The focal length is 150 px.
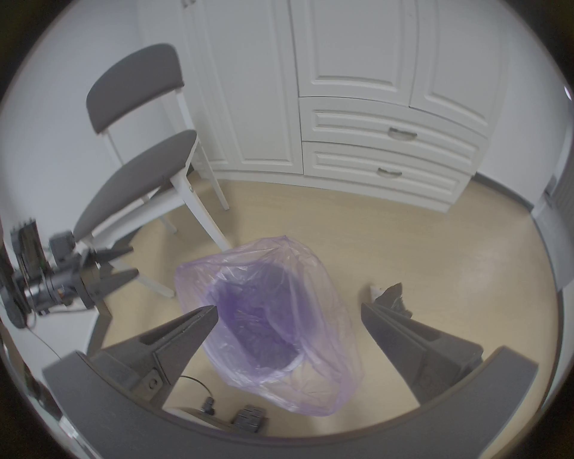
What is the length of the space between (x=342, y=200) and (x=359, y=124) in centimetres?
35.6

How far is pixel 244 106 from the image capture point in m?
0.55

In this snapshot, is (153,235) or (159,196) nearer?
(159,196)

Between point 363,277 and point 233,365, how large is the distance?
0.46m

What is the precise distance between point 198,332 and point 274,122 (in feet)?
2.39

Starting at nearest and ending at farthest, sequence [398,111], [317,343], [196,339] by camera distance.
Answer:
[196,339], [317,343], [398,111]

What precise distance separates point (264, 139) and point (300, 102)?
244 mm

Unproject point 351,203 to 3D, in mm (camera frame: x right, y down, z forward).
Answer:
(313, -125, 713)

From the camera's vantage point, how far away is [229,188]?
917mm

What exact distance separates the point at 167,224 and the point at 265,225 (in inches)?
20.66

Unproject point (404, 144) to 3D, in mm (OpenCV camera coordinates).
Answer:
(448, -326, 460)

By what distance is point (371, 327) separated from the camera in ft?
0.26

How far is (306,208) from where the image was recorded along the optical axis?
73.0 cm

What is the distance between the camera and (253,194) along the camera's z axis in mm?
846

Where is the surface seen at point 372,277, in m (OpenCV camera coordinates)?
(0.297, 0.166, 0.487)

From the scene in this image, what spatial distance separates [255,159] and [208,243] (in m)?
0.49

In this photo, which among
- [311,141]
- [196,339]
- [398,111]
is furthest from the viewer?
[311,141]

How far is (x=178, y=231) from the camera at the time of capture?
0.74 meters

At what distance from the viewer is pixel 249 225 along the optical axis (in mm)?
707

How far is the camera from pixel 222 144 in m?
0.74

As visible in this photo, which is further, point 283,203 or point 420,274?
point 283,203

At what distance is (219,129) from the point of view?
673 mm
